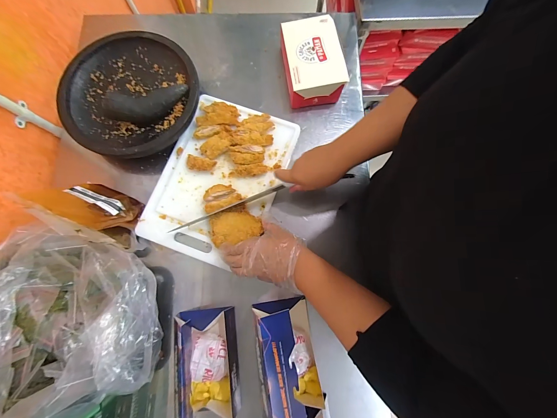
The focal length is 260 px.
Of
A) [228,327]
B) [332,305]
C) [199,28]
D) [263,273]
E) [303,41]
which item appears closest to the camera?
[332,305]

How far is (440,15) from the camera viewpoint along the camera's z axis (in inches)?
25.62

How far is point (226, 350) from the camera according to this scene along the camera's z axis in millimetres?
461

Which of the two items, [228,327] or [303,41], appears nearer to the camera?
[228,327]

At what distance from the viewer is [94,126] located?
0.558 metres

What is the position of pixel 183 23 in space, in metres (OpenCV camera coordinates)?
(-0.234, -0.456, 0.638)

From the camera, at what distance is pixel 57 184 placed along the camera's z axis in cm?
64.0

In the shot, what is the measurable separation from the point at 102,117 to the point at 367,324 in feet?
2.149

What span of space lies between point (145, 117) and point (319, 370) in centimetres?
61.4

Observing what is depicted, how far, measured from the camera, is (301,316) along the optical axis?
528mm

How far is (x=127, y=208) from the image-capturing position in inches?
20.36

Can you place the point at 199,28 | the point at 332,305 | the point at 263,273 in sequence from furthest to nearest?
the point at 199,28
the point at 263,273
the point at 332,305

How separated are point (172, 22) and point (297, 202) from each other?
0.537 metres

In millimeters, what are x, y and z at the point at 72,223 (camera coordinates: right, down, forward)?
(-312, 22, 393)

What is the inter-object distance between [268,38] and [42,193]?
57.7 cm

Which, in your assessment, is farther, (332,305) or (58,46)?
(58,46)

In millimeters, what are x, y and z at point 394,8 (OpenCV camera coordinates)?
(292, -505, 652)

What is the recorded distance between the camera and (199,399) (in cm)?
45.8

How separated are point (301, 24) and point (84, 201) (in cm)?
57.0

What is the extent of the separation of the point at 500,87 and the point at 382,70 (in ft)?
2.442

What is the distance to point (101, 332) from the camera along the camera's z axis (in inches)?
15.08

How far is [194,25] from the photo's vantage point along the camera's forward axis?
2.092ft

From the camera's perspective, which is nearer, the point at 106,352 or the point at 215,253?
the point at 106,352
